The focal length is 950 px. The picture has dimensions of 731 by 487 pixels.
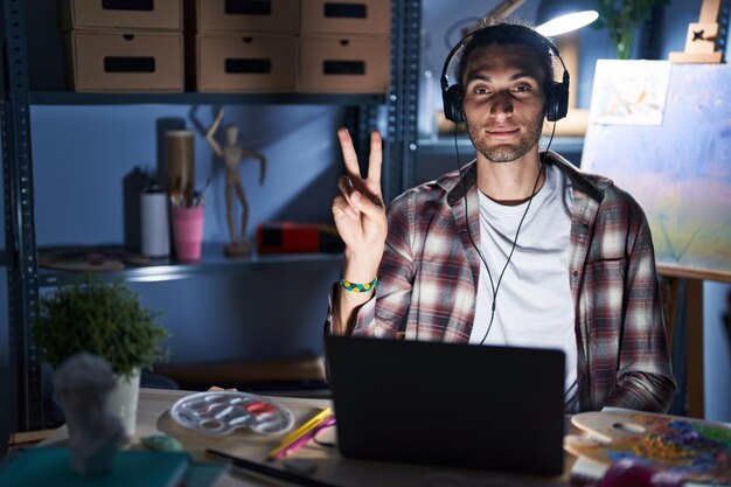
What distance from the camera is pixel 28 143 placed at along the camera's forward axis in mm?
2406

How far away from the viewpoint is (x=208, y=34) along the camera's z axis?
2.50 m

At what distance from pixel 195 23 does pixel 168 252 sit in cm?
65

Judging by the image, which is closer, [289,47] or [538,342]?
[538,342]

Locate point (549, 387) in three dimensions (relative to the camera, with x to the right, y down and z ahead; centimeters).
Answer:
(22, 17, 114)

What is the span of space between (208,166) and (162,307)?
46 cm

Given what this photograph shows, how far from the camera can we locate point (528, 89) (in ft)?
6.26

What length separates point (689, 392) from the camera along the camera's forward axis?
2.76m

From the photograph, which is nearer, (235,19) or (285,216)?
(235,19)

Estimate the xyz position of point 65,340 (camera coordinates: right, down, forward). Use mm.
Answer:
(-392, 127, 1242)

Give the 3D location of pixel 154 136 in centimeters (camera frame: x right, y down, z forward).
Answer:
(-63, -32, 284)

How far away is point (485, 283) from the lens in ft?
6.13

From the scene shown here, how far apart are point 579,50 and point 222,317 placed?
4.78 ft

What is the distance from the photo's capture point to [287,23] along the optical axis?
2582 mm

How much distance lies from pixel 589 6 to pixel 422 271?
1.33m

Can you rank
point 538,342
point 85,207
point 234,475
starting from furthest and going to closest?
point 85,207, point 538,342, point 234,475

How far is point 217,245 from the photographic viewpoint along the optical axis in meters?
2.89

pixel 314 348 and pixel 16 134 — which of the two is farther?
pixel 314 348

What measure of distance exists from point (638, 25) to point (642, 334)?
1604 millimetres

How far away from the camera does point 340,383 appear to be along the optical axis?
1200 mm

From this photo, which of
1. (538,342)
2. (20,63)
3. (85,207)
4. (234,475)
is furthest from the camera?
(85,207)

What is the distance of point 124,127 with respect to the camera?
280cm

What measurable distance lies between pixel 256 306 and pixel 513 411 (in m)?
1.97
